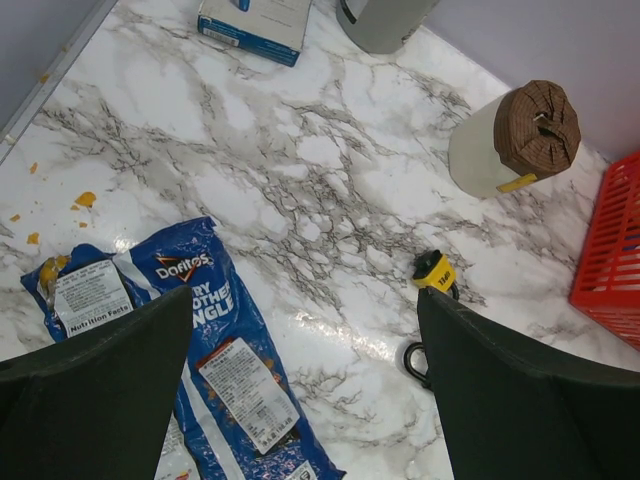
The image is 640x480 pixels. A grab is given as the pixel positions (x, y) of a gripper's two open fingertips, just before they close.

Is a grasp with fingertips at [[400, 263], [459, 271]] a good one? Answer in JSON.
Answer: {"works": true}

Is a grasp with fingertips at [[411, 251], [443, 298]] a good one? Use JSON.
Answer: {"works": true}

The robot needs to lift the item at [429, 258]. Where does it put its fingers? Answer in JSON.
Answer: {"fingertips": [[422, 243], [430, 293]]}

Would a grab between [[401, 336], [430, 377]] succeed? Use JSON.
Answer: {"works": true}

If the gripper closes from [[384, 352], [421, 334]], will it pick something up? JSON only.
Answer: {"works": false, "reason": "slips"}

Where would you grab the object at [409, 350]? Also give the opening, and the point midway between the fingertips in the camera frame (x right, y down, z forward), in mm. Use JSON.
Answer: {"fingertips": [[395, 372], [423, 361]], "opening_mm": 39, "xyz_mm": [102, 143, 459]}

